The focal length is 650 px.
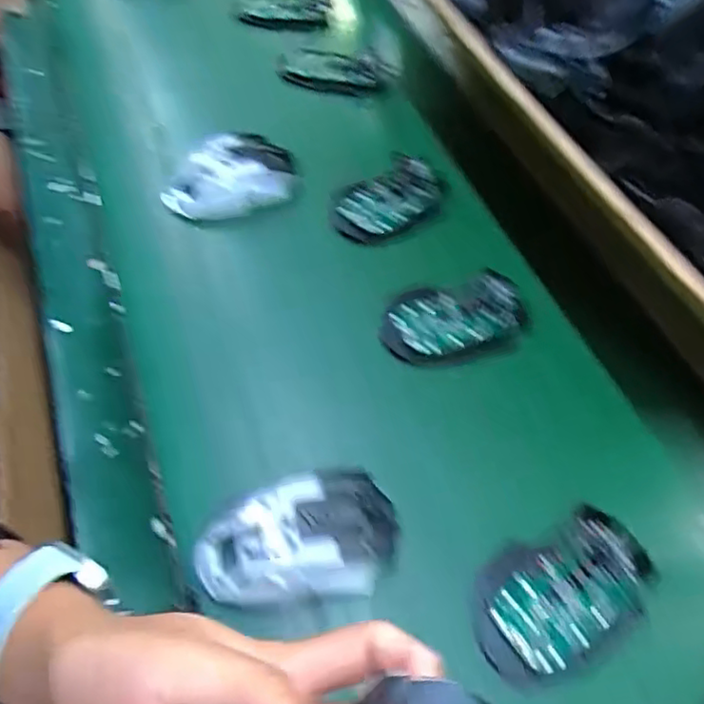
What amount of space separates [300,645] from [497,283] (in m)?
0.335

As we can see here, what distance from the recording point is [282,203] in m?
0.554

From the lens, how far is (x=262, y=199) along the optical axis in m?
0.552

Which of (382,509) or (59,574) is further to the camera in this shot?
(382,509)

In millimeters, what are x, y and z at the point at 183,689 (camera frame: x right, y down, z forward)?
(-55, 109, 211)

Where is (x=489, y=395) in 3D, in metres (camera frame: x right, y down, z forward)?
(0.124, 0.039, 0.587)

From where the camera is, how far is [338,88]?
691mm

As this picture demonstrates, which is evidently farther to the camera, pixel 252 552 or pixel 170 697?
pixel 252 552

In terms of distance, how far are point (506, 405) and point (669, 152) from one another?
0.244 metres

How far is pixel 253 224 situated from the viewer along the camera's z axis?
1.799 ft

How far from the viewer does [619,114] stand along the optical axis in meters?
0.514

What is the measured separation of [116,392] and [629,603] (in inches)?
13.68

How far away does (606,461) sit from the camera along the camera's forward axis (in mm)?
584

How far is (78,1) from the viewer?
2.826 ft

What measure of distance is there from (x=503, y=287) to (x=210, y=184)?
253mm

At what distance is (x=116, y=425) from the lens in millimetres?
424

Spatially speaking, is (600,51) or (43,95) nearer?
(600,51)

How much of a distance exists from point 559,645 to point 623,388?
0.271m

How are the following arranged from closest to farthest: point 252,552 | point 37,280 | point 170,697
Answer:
point 170,697 < point 252,552 < point 37,280

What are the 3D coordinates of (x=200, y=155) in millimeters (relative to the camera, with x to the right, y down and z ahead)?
(-129, -167, 552)

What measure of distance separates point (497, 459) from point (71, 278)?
39.7cm

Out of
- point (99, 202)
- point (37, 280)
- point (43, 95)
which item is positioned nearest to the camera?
point (37, 280)

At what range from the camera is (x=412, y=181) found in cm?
58.7
